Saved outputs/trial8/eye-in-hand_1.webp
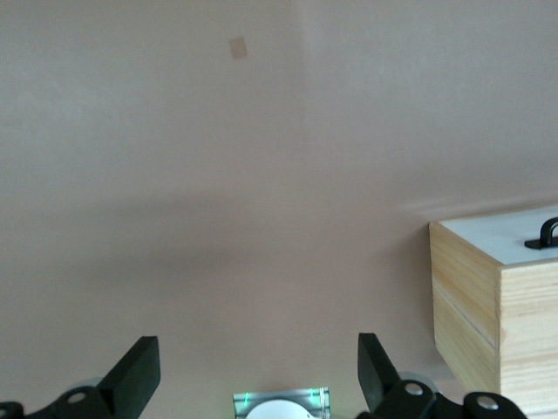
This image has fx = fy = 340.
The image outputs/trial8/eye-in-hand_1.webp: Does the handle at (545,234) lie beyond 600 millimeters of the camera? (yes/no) No.
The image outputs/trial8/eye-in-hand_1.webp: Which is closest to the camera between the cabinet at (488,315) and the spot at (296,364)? The cabinet at (488,315).
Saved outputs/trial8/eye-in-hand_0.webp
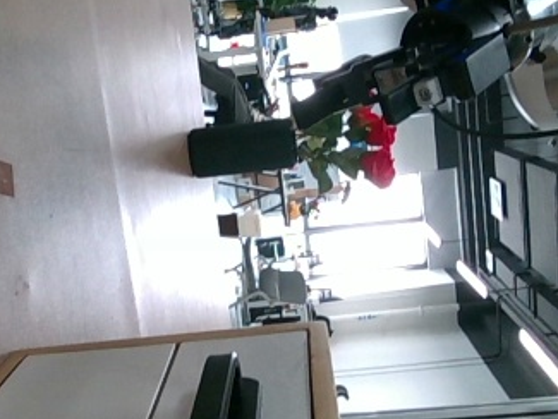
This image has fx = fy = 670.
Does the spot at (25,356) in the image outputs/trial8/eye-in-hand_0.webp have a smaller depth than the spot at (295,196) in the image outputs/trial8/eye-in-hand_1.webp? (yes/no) Yes.
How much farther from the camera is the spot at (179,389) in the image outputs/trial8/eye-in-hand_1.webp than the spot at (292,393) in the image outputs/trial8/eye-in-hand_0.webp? 337 millimeters.
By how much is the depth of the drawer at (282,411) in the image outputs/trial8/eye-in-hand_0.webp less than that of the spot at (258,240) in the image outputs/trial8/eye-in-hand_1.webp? 271 millimeters.
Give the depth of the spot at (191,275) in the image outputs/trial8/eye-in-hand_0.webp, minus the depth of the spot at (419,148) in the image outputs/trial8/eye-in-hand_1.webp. 591 millimeters.
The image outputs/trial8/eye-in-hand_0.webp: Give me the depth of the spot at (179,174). Approximately 1136 millimeters.
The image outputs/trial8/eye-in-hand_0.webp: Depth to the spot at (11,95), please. Approximately 473 millimeters.
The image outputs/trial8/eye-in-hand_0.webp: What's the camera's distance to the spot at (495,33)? Approximately 546 millimeters.
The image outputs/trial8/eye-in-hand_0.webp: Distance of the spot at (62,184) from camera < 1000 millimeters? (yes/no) Yes.
